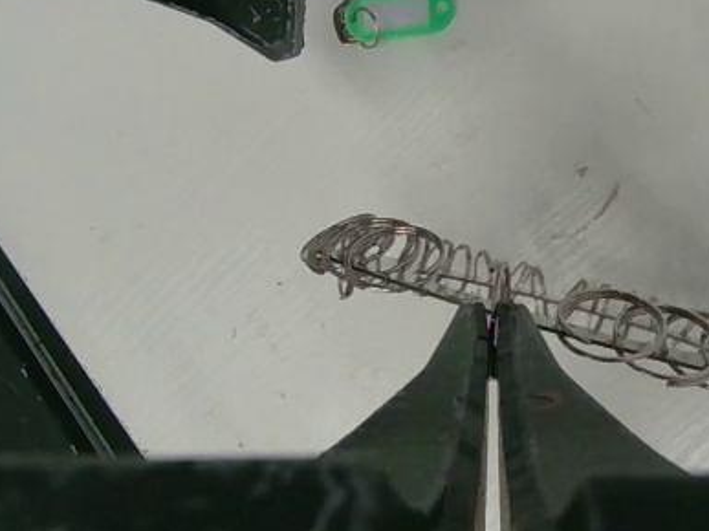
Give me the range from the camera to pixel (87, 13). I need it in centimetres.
40.2 cm
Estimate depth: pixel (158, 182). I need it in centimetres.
38.5 cm
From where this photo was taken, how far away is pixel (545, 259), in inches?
12.6 in
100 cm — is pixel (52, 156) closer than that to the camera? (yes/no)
Yes
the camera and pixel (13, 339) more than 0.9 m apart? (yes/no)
No
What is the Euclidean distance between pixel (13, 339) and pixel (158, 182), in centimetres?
10.5 cm
